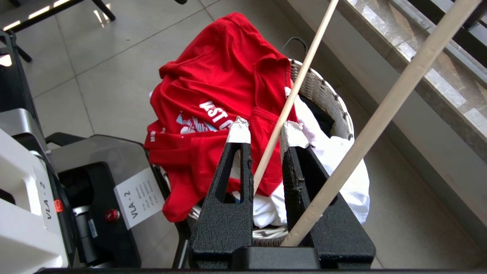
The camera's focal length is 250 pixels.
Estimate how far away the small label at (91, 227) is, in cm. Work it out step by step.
True size ≈ 4.3 cm
Edge pixels: (89, 219), (95, 237)
Size in pixels = √((95 - 89)² + (237 - 219)²) = 19 px
Distance = focal length · true size / size in pixels = 250 · 4.3 / 19 = 56.6 cm
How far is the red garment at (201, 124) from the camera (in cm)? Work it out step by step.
True size ≈ 30.8 cm
Edge pixels: (157, 164), (281, 53)
Size in pixels = √((281 - 157)² + (164 - 53)²) = 166 px
Distance = focal length · true size / size in pixels = 250 · 30.8 / 166 = 46.4 cm
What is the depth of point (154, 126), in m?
0.466
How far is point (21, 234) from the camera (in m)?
0.276
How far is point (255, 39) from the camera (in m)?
0.493
